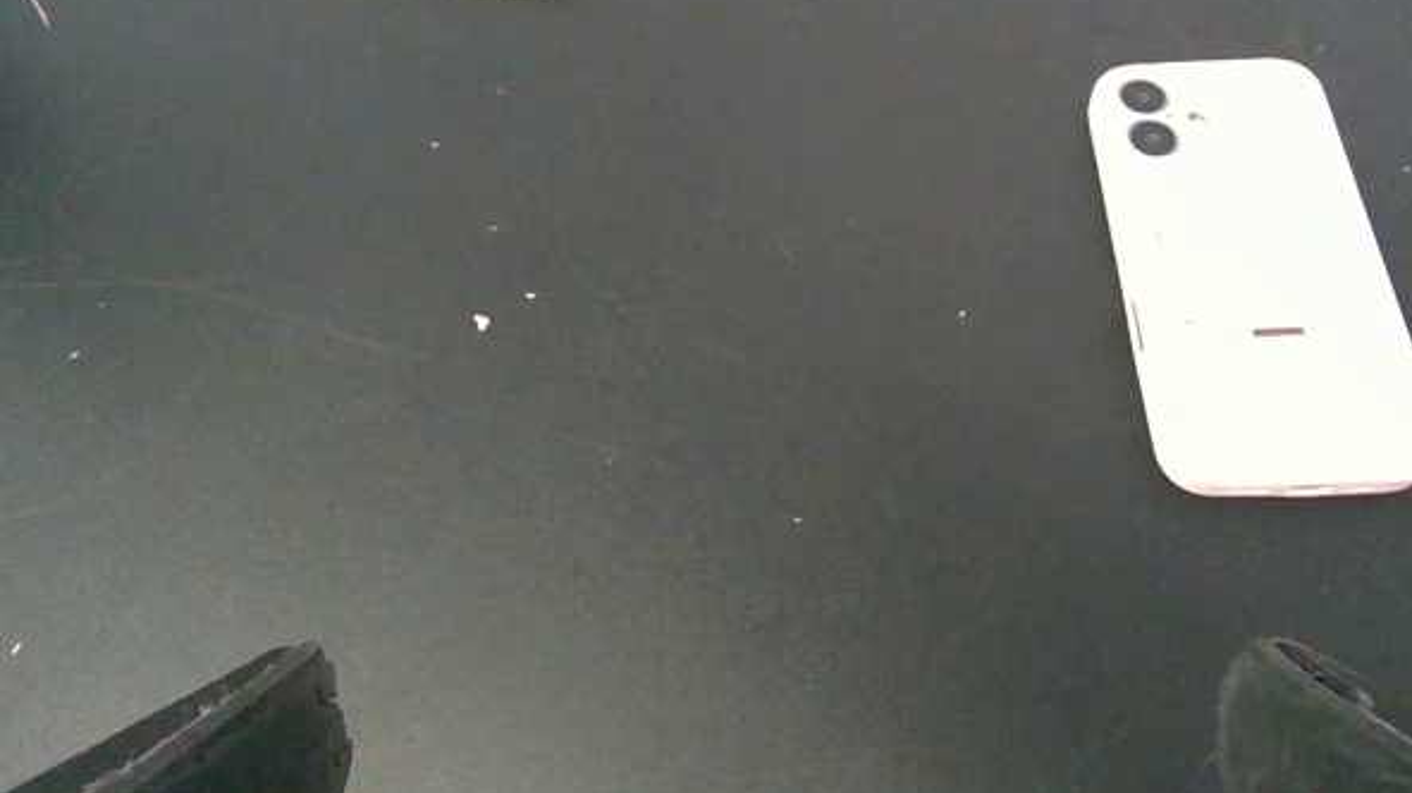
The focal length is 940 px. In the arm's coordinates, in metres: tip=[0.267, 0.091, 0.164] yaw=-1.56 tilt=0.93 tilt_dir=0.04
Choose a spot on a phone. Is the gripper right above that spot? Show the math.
Phone: at (1281, 383)
Spot straight below the gripper: (803, 785)
Gap right in the picture ≈ 0.136 m
Gap up in the picture ≈ 0.103 m
Picture right, in the arm's axes = (cos(yaw), sin(yaw)) = (cos(-1.56), sin(-1.56)) = (0.011, -1.000)
Picture up, in the arm's axes = (-sin(yaw), cos(yaw)) = (1.000, 0.011)
Move = gap right × picture right + gap up × picture up = 0.136 × (0.011, -1.000) + 0.103 × (1.000, 0.011) = (0.104, -0.135) m
New position = tip + move = (0.267, 0.091) + (0.104, -0.135) = (0.371, -0.044) m
Distance to move = √(0.104² + (-0.135)²) = 0.170 m
Lined up (within 0.02 m)? 0.170 ≥ 0.02, so no
